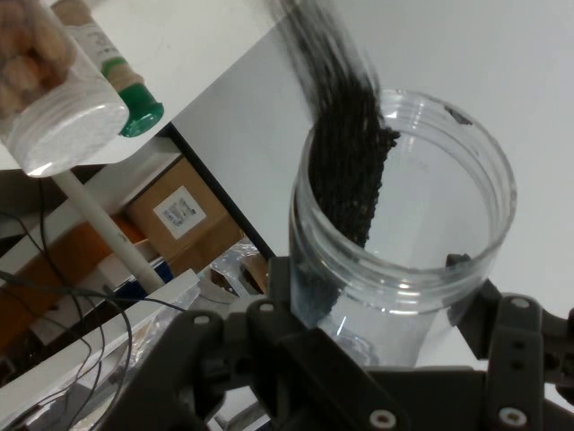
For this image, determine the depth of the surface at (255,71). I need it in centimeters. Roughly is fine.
Around 104 cm.
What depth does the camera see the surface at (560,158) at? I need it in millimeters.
Somewhere near 806 mm.
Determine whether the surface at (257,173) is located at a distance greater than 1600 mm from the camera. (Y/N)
N
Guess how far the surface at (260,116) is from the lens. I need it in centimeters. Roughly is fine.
That's 106 cm.
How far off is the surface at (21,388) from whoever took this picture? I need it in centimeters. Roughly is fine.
Roughly 74 cm.
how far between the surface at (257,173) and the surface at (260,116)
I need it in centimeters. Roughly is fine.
11 cm or so.
